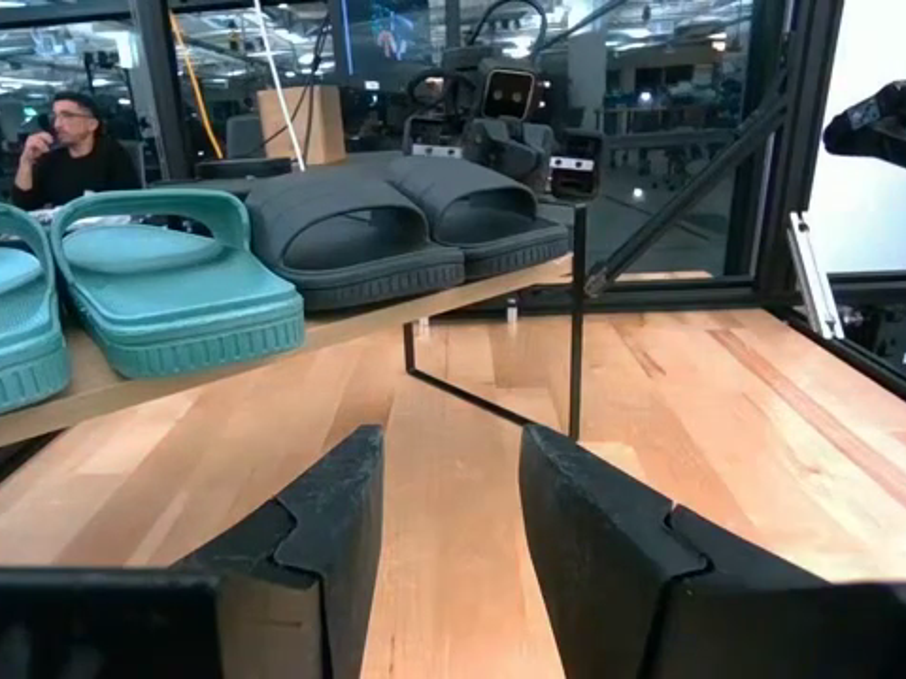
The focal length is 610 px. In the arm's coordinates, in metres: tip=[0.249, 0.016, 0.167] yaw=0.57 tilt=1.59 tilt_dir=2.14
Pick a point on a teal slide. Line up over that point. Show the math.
Teal slide: pixel (187, 310)
Spot straight below the gripper: below the image
Gap right in the image: about -0.092 m
Gap up in the image: about 0.124 m
Image right, in the arm's axes = (cos(yaw), sin(yaw)) = (cos(0.57), sin(0.57)) = (0.842, 0.540)
Image up, in the arm's axes = (-sin(yaw), cos(yaw)) = (-0.540, 0.842)
Move = gap right * image right + gap up * image up = -0.092 * (0.842, 0.540) + 0.124 * (-0.540, 0.842) = (-0.144, 0.055) m
Target = tip + move = (0.249, 0.016) + (-0.144, 0.055) = (0.105, 0.071) m
Length of the move = sqrt((-0.144)^2 + 0.055^2) = 0.154 m
Already lined up (within 0.02 m)? 0.154 >= 0.02, so no
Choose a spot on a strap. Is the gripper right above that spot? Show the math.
Strap: pixel (301, 198)
Spot straight below the gripper: below the image
Gap right in the image: about -0.063 m
Gap up in the image: about 0.237 m
Image right, in the arm's axes = (cos(yaw), sin(yaw)) = (cos(0.57), sin(0.57)) = (0.842, 0.540)
Image up, in the arm's axes = (-sin(yaw), cos(yaw)) = (-0.540, 0.842)
Move = gap right * image right + gap up * image up = -0.063 * (0.842, 0.540) + 0.237 * (-0.540, 0.842) = (-0.181, 0.166) m
Target = tip + move = (0.249, 0.016) + (-0.181, 0.166) = (0.068, 0.182) m
Length of the move = sqrt((-0.181)^2 + 0.166^2) = 0.246 m
Lined up (within 0.02 m)? 0.246 >= 0.02, so no
